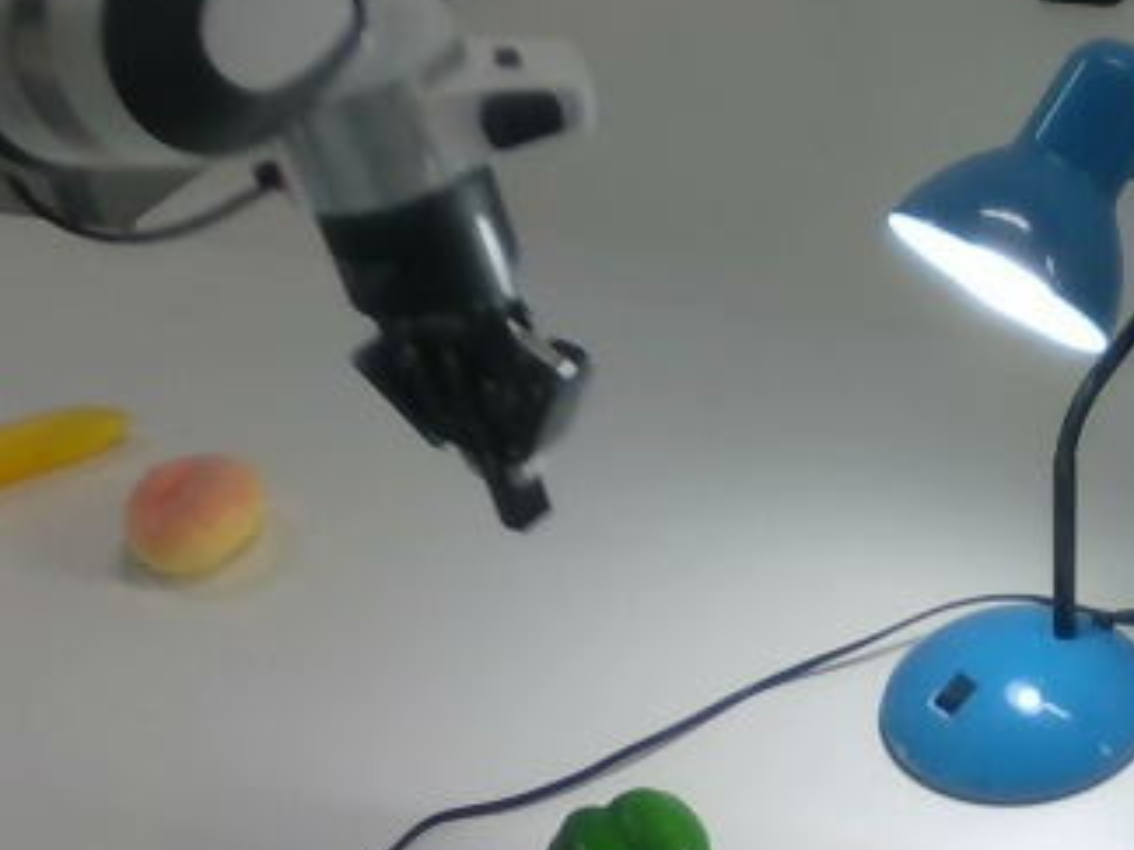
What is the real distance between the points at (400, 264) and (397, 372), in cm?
10.2
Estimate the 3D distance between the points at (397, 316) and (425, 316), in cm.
1.2
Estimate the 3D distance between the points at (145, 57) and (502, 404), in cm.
25.6
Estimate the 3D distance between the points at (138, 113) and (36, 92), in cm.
4.2
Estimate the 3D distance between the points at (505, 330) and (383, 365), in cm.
8.9
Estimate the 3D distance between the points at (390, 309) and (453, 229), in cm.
4.4
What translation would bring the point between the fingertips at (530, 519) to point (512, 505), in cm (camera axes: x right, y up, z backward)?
-0.5, 0.7, 1.9
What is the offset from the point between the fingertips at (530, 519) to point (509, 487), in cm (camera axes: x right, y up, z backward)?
-0.6, 1.5, 2.3
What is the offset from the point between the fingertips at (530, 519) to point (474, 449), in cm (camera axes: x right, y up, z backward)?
-2.0, 3.2, 3.0
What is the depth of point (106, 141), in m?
0.74
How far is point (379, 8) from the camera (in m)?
0.81
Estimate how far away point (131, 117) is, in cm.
72.1
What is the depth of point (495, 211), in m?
0.88
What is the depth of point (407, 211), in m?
0.86
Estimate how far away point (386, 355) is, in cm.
94.8
